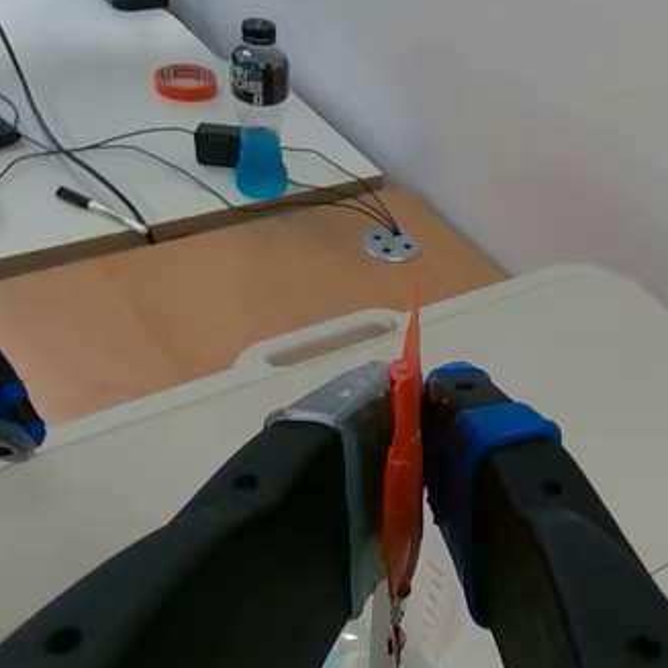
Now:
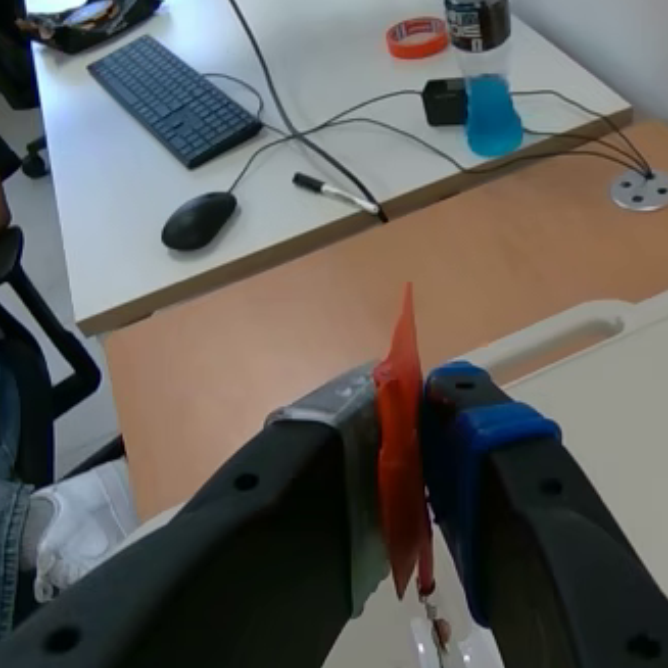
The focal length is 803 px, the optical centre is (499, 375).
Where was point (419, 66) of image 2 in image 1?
[189, 108]
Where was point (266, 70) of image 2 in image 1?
[25, 83]
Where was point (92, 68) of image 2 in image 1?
out of view
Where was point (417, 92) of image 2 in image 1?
[189, 132]
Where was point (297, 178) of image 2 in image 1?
[60, 191]
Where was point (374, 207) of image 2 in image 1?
[143, 228]
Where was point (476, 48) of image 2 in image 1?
[257, 102]
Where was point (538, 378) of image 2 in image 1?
[333, 359]
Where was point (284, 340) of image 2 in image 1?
[50, 339]
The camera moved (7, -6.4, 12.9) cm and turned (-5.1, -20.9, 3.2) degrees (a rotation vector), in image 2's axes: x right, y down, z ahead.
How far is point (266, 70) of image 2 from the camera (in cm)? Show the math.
Match in image 1: (25, 83)
Lens distortion: too large to triangulate
Depth by eye ≈ 116.7 cm
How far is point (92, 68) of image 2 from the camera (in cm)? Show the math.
Match in image 1: out of view, so can't triangulate
Depth by eye ≈ 123.9 cm
